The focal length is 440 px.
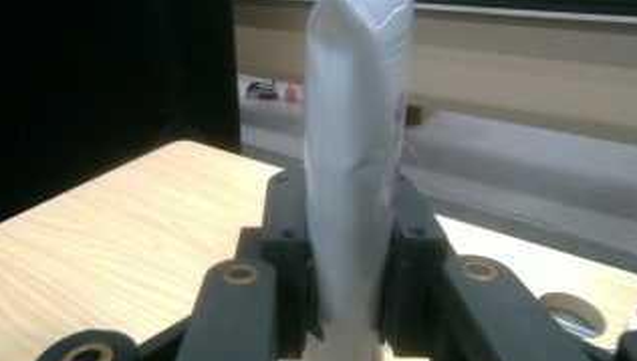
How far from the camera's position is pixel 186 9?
1.39 meters

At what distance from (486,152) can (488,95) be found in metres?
0.58

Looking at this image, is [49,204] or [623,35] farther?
[623,35]

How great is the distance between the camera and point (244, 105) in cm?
258.0

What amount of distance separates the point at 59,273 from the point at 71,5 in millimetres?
1072

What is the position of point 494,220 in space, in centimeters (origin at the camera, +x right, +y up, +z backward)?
(62.3, -14.2, -158.4)

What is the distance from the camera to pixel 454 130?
224.4 centimetres

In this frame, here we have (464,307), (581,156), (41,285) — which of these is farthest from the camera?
(581,156)

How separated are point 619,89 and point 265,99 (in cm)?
181.6

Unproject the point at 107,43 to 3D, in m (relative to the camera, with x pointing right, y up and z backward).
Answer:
(-0.655, 0.427, -1.318)

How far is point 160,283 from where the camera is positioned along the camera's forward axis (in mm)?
396

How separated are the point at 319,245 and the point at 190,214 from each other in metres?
0.44

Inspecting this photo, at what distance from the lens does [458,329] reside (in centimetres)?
6.6

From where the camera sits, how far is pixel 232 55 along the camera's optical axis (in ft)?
4.72

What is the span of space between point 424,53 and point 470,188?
57.1 cm

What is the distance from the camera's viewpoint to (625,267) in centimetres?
138.2

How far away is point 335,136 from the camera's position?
0.07 meters

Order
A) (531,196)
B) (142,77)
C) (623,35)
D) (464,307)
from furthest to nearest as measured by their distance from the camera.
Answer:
(531,196), (142,77), (623,35), (464,307)

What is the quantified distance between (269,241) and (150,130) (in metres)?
1.61

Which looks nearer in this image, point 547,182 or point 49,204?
point 49,204

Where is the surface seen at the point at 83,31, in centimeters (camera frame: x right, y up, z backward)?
(-68.9, 43.8, -123.8)

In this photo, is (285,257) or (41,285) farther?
(41,285)

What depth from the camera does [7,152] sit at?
1.13 meters
